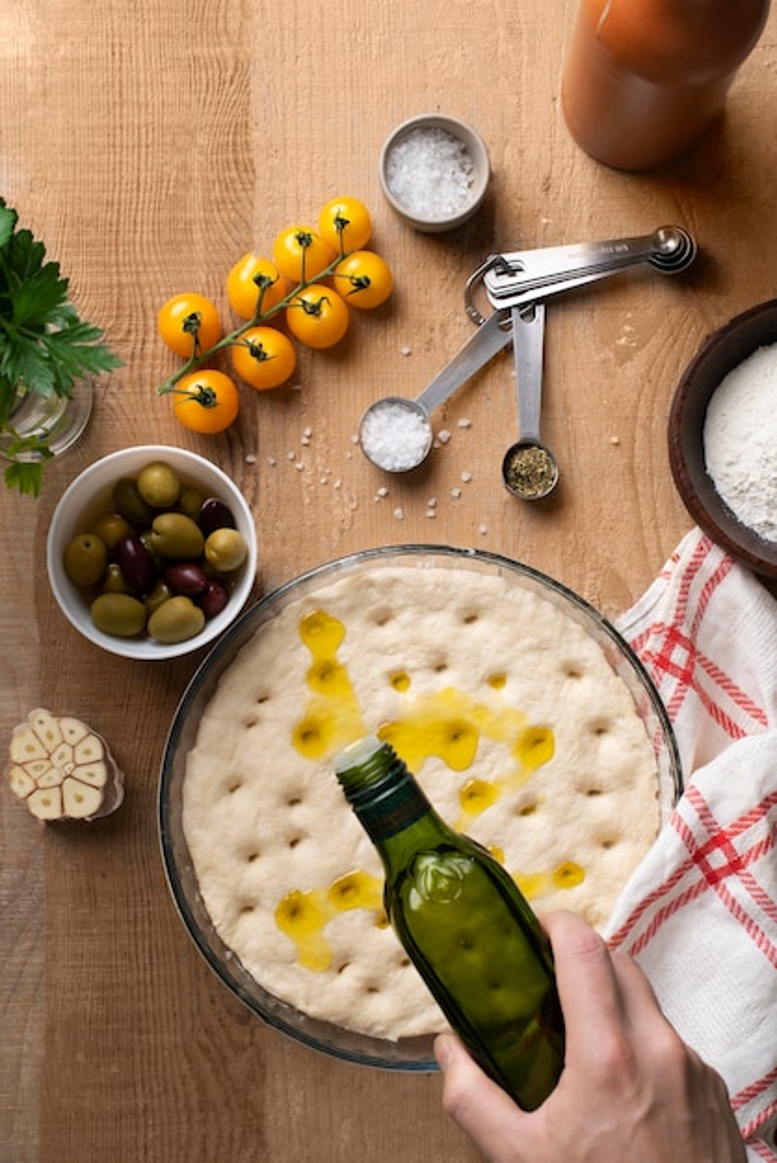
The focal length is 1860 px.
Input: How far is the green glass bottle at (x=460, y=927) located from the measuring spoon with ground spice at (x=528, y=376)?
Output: 30.3 centimetres.
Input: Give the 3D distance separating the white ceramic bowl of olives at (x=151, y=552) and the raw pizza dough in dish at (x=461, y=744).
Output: 17.7 centimetres.
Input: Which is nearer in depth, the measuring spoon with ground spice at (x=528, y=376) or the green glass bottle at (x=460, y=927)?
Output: The green glass bottle.
